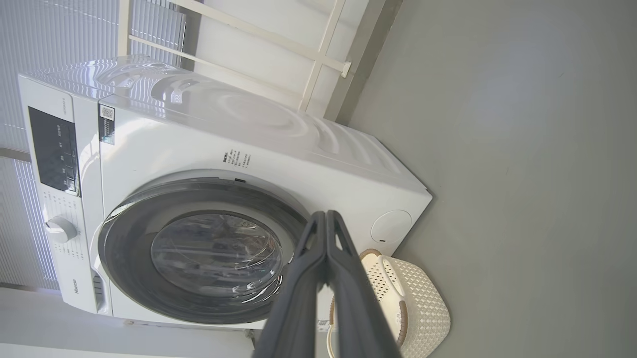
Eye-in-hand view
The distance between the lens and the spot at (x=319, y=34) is 105cm.
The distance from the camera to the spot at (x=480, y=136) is 50cm.
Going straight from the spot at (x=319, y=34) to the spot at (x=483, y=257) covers 102cm.
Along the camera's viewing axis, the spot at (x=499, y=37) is 50cm out.
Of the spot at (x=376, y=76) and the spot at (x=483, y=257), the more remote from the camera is the spot at (x=376, y=76).
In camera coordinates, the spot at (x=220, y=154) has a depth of 42cm.
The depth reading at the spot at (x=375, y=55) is 107cm.
